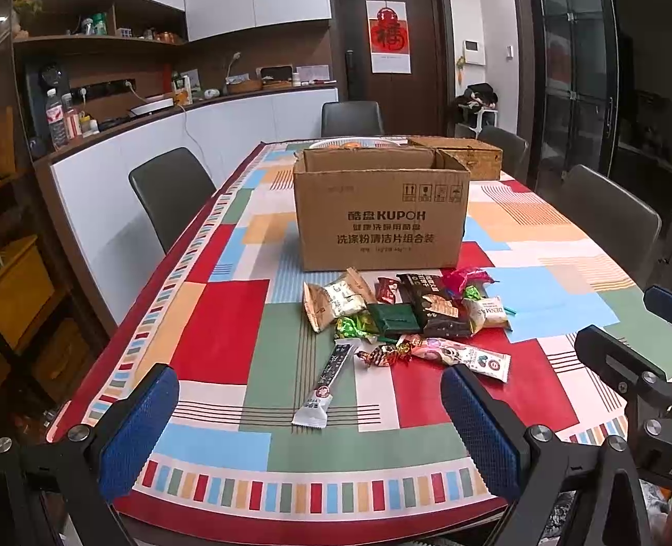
Is pixel (270,484) more in the foreground than pixel (350,62)? Reply YES or NO.
Answer: YES.
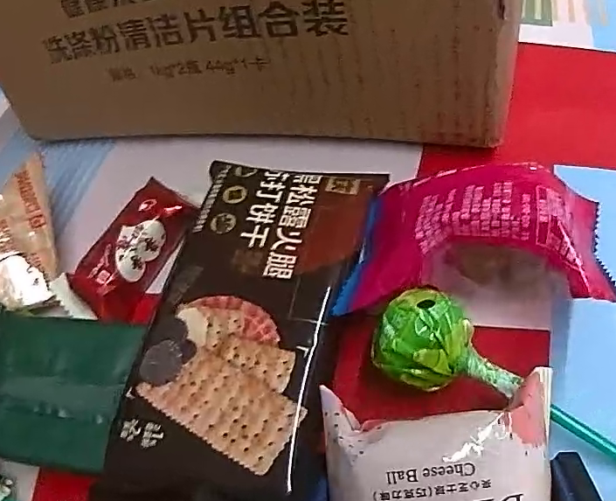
Is pixel (539,270) more in the foreground than pixel (228,36)? Reply YES or NO.
Answer: YES.
